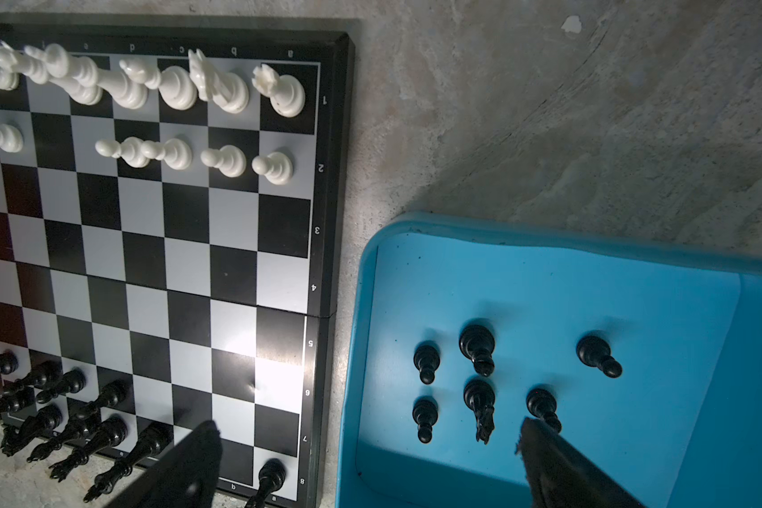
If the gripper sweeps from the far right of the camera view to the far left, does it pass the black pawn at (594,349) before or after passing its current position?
before

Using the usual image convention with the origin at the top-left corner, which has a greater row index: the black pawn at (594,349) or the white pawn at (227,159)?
the black pawn

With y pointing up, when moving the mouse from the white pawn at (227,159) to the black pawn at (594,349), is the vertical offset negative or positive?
negative

